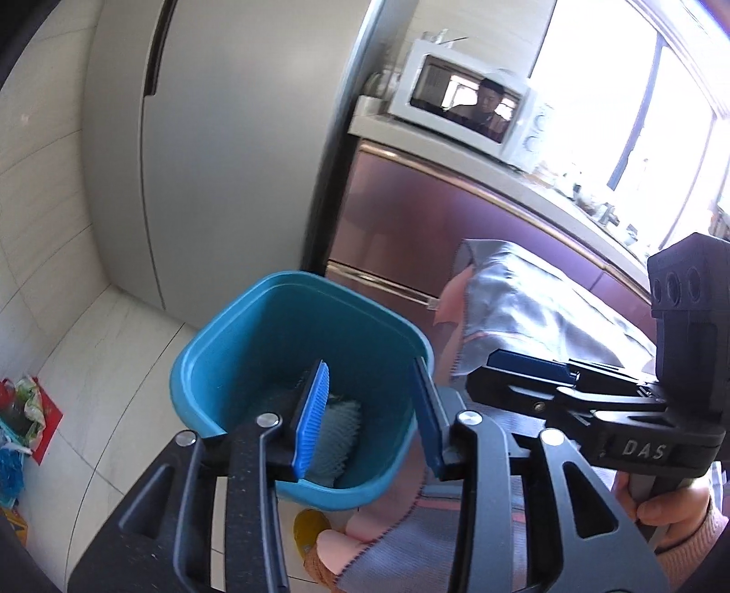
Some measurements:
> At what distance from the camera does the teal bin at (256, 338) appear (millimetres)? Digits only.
291
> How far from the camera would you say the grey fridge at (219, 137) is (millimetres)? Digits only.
453
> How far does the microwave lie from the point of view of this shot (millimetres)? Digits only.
590
